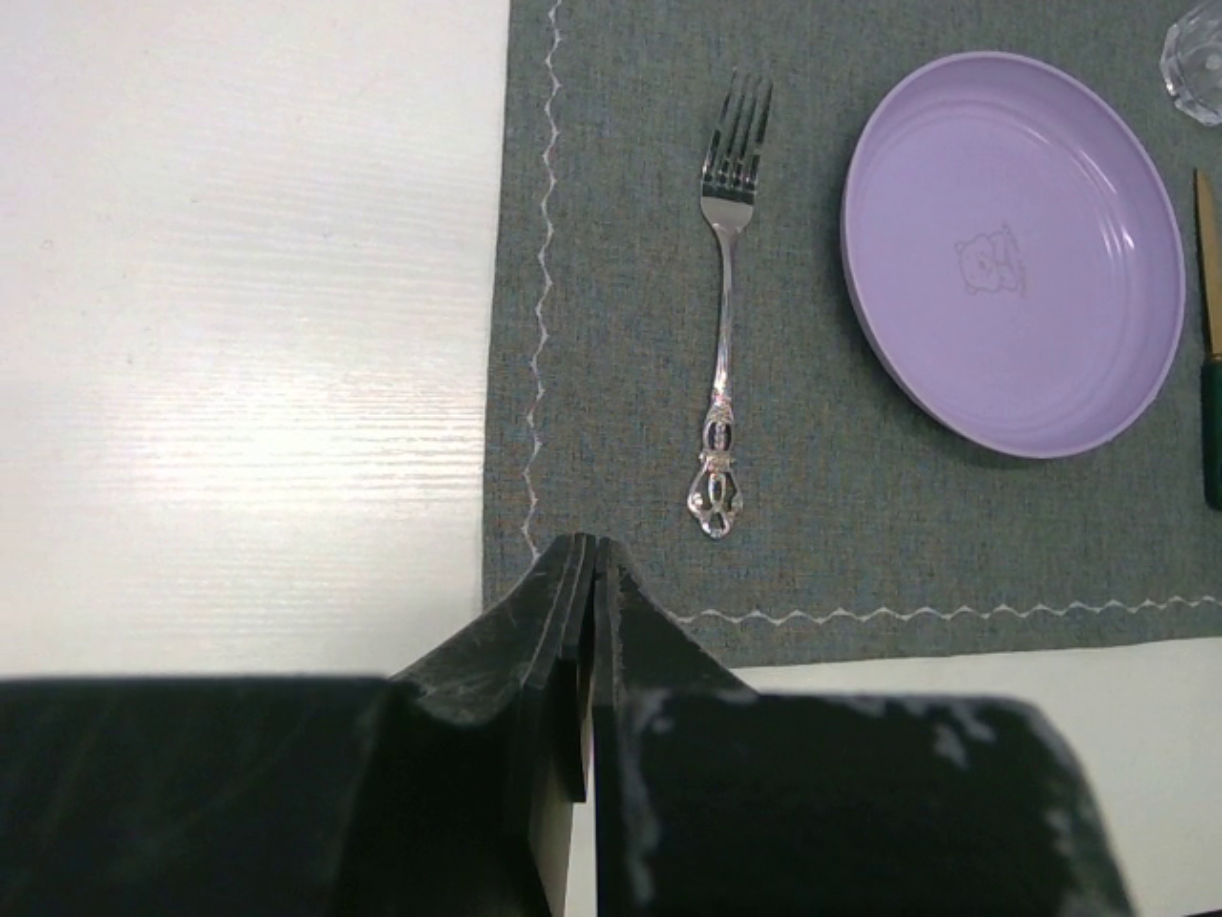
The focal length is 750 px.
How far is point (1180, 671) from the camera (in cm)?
39.1
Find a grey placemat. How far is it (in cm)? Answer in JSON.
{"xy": [888, 539], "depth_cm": 34.8}
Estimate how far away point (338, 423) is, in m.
0.287
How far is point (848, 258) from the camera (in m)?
0.329
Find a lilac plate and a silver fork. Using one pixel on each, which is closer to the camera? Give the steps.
Lilac plate: pixel (1012, 237), depth ≈ 37.9 cm
Silver fork: pixel (732, 163), depth ≈ 33.9 cm
Compare the depths: 33.9 < 37.9
Closer: silver fork
